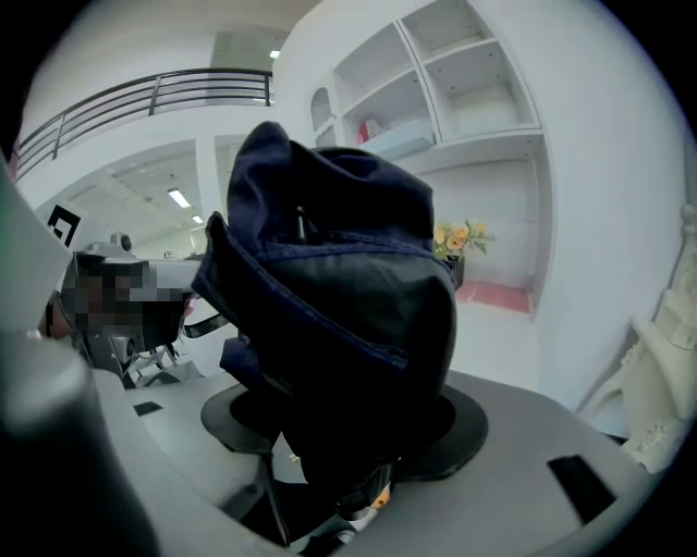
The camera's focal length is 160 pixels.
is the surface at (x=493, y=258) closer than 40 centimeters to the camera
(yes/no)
No

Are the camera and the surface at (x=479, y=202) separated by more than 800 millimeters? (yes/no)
No

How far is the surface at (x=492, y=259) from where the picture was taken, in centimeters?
Along the camera's viewing axis, the surface at (x=492, y=259) is 53.7 centimeters out.

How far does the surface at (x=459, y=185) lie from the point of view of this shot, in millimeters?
The surface at (x=459, y=185) has a depth from the camera of 548 millimeters.

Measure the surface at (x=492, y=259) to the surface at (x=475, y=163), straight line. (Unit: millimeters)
Measured point to point, the surface at (x=492, y=259) and the surface at (x=475, y=163) are 385 millimeters apart.

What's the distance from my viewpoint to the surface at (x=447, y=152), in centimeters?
The surface at (x=447, y=152) is at a depth of 41.1 centimeters.

